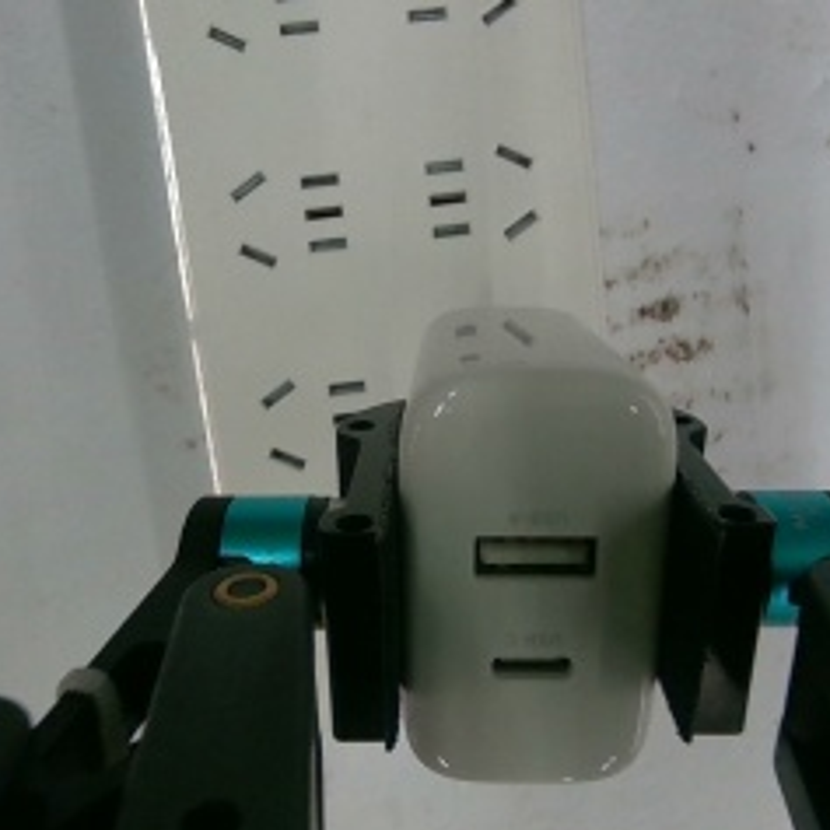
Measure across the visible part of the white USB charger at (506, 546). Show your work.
Actual size ≈ 2.9 cm
Edges: (407, 546), (663, 546)
Size in pixels = 663 - 407 = 256 px
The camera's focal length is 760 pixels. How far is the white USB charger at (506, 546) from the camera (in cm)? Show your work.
Depth = focal length · actual size / size in pixels = 760 · 2.9 / 256 = 8.6 cm
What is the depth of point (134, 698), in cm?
6.9
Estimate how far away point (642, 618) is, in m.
0.087
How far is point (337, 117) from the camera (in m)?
0.150
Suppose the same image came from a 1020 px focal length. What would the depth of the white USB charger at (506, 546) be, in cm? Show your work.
Depth = focal length · actual size / size in pixels = 1020 · 2.9 / 256 = 11.6 cm
